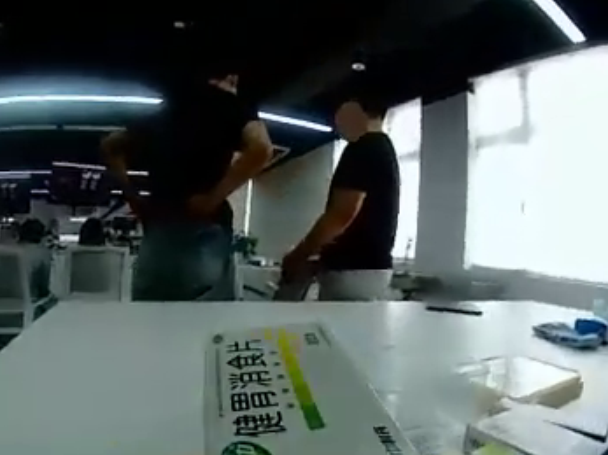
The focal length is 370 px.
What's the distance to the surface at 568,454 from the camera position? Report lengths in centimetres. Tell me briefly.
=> The depth of the surface at 568,454 is 19.7 cm.
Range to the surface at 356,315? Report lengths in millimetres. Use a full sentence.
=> The distance between the lens and the surface at 356,315 is 986 mm.
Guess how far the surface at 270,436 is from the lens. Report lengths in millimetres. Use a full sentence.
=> The camera is separated from the surface at 270,436 by 104 mm.
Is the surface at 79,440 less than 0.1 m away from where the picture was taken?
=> no
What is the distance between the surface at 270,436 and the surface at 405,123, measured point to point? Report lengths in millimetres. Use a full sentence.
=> In the real scene, the surface at 270,436 and the surface at 405,123 are separated by 3921 mm, point to point.
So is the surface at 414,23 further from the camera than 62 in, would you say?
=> yes
